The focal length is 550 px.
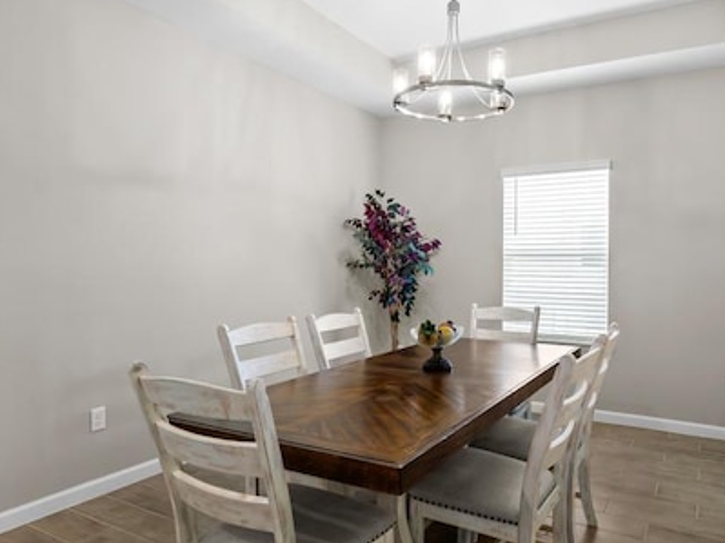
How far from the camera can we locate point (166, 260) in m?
3.43

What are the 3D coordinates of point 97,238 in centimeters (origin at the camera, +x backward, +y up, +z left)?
(-309, 18, 140)

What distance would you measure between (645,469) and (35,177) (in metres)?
3.66

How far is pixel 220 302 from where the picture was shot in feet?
12.3

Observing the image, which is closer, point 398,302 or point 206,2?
point 206,2

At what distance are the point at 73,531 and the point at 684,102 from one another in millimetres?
4509

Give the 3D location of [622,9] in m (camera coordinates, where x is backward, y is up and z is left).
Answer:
(-3.49, 1.74, -1.73)

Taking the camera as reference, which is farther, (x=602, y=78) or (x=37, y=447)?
(x=602, y=78)

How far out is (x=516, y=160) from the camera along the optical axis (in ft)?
14.7

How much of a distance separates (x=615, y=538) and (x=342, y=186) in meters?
3.39

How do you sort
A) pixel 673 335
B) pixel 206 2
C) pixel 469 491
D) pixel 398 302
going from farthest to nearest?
1. pixel 398 302
2. pixel 673 335
3. pixel 206 2
4. pixel 469 491

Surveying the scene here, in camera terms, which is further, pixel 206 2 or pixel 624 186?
pixel 624 186

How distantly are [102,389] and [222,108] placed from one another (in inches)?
74.6

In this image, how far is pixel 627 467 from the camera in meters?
3.17

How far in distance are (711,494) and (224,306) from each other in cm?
309

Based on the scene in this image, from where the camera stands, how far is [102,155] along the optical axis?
3115 mm

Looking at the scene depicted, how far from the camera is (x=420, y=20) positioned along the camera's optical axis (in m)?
3.80

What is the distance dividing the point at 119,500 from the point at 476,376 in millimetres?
2054

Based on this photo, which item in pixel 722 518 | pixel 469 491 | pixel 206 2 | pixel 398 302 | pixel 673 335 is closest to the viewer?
pixel 469 491

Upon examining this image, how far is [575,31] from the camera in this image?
376cm

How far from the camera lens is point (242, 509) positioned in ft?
4.58

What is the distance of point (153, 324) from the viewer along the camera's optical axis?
3.36 metres

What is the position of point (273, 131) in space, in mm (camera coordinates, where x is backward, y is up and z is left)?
(-4133, 1032, 638)
